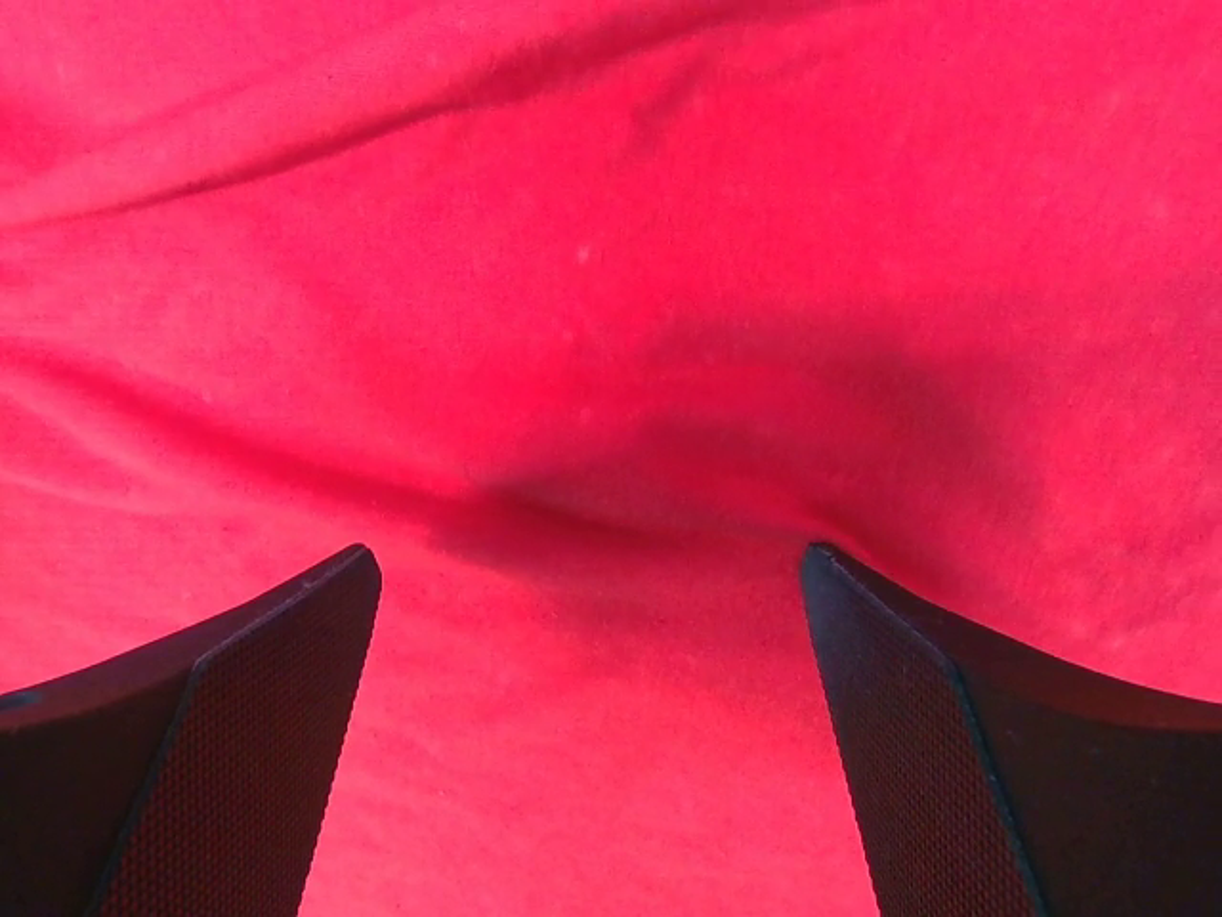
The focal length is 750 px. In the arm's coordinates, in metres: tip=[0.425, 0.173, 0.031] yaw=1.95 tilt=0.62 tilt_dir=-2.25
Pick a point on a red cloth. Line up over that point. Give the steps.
Red cloth: at (579, 306)
Going straight down, the gripper lands at: (609, 533)
Error right in the image ≈ -0.005 m
Error up in the image ≈ 0.048 m
Image right, in the arm's axes = (cos(yaw), sin(yaw)) = (cos(1.95), sin(1.95)) = (-0.370, 0.929)
Image up, in the arm's axes = (-sin(yaw), cos(yaw)) = (-0.929, -0.370)
Move = error right × image right + error up × image up = -0.005 × (-0.370, 0.929) + 0.048 × (-0.929, -0.370) = (-0.043, -0.022) m
Goal = tip + move = (0.425, 0.173) + (-0.043, -0.022) = (0.382, 0.151) m
Distance to move = √((-0.043)² + (-0.022)²) = 0.048 m
Lined up to begin with (within 0.02 m)? 0.048 ≥ 0.02, so no
